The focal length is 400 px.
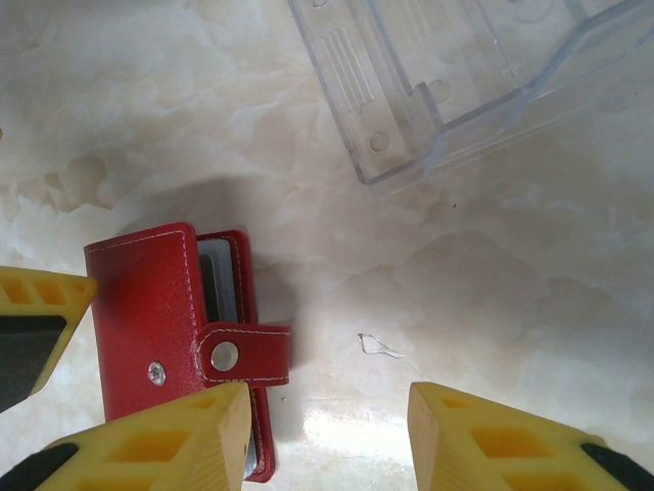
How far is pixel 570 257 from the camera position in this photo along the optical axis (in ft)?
0.427

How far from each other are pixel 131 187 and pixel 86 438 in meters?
0.142

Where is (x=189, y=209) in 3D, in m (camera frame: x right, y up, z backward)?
(-0.060, 0.018, -0.175)

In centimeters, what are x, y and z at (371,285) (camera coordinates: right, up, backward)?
(1.7, -1.3, -15.1)

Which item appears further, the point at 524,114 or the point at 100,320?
the point at 100,320

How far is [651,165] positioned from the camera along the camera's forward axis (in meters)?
0.123

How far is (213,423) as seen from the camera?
0.070 metres

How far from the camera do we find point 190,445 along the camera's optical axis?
0.064m

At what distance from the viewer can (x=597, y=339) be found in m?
0.128

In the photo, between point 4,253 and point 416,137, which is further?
point 4,253

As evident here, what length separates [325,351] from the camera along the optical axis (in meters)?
0.157

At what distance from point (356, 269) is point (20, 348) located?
10.6 cm

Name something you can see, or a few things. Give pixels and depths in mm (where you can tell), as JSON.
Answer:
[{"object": "card holder", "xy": [154, 318], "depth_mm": 143}, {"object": "clear plastic tiered rack", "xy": [450, 83]}]

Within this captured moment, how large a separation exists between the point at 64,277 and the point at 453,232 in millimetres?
136

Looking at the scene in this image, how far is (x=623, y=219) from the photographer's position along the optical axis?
0.411 feet

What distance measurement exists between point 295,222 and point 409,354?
6.6 centimetres

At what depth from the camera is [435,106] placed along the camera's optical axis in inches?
5.60

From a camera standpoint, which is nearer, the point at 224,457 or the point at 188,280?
the point at 224,457
